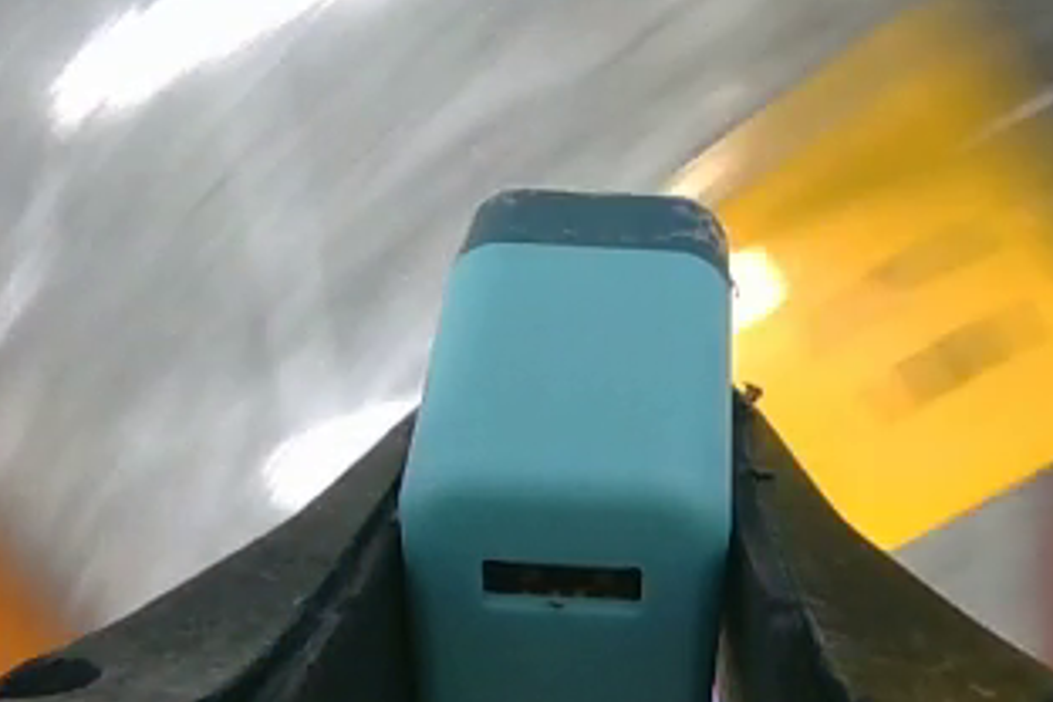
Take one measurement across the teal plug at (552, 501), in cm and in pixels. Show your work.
Actual span ≈ 2.5 cm
Edges: (399, 501), (730, 501)
Apparent span = 730 - 399 = 331 px
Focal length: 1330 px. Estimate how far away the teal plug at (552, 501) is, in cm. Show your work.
Depth = focal length * actual span / apparent span = 1330 * 2.5 / 331 = 10.0 cm
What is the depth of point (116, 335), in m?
0.28
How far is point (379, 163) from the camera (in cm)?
25.5
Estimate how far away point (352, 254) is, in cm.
26.3
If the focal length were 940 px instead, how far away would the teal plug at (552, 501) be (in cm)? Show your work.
Depth = focal length * actual span / apparent span = 940 * 2.5 / 331 = 7.1 cm
